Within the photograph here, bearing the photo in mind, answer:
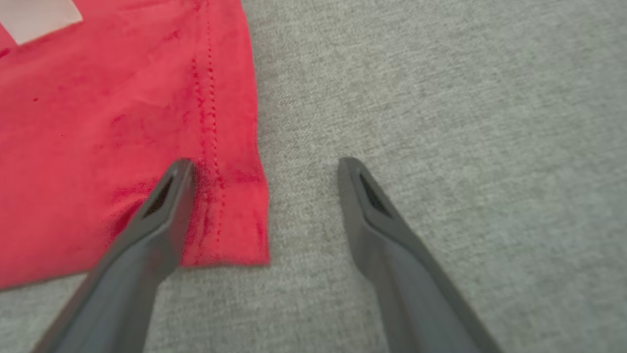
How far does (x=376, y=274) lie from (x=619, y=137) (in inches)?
2.99

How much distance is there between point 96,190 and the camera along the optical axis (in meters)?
0.100

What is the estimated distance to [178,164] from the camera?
96 millimetres

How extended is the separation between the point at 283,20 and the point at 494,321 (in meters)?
0.110

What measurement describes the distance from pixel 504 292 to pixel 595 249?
0.024 meters

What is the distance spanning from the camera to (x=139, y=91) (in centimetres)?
11.0

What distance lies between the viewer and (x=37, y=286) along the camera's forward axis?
9.7 cm

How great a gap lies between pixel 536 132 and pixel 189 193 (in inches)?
3.70

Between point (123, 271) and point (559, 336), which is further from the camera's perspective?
point (559, 336)

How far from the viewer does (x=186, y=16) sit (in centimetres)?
12.4

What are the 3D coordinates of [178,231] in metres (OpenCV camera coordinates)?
(-0.032, 0.014, 0.086)

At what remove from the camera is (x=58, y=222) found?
97 millimetres

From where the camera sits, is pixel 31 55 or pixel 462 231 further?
pixel 31 55

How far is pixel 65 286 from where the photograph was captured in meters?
0.096

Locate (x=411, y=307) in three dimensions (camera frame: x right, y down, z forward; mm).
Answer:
(17, 23, 71)

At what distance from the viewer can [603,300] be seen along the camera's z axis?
9.1cm

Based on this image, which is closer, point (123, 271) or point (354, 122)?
point (123, 271)

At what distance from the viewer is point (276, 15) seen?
13.2 centimetres

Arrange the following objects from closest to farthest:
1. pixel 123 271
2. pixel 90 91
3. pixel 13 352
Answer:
pixel 123 271
pixel 13 352
pixel 90 91

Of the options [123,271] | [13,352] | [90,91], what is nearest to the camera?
[123,271]

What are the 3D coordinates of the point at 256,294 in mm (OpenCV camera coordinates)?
(-14, 29, 93)

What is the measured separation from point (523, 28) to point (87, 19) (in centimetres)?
15.4

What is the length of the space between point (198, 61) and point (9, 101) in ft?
0.233
